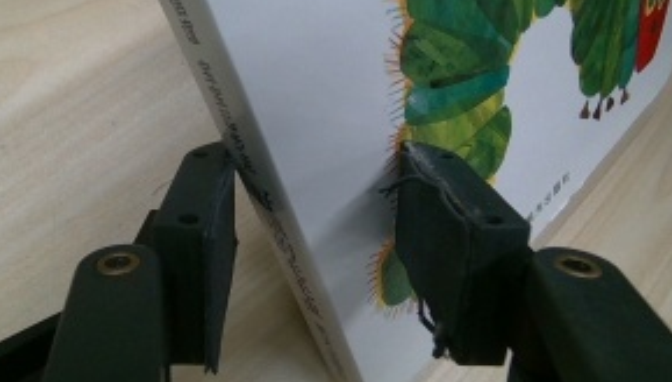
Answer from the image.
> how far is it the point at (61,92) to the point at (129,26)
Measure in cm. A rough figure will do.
approx. 3 centimetres
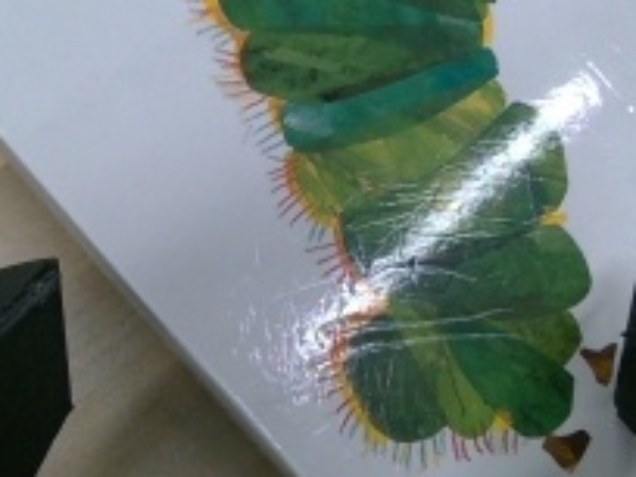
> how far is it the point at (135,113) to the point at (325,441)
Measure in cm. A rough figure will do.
approx. 6 centimetres
